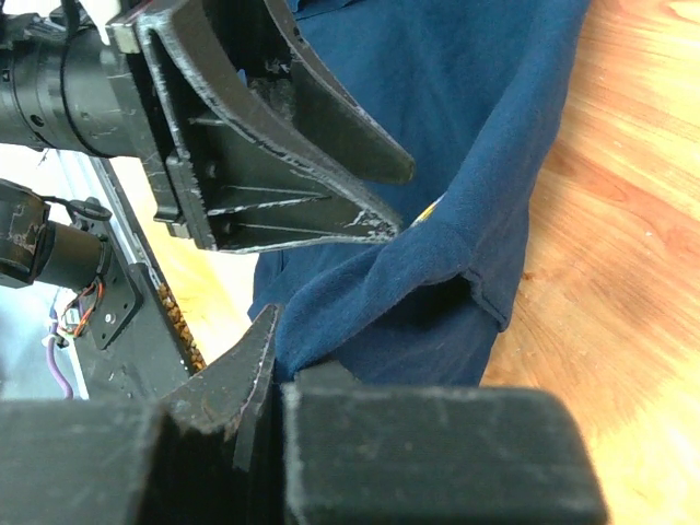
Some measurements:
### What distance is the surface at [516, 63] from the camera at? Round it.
Roughly 28 cm

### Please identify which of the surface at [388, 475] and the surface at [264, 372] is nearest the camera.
The surface at [388, 475]

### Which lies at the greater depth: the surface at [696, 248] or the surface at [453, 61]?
The surface at [453, 61]

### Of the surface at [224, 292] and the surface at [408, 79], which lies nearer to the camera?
The surface at [408, 79]

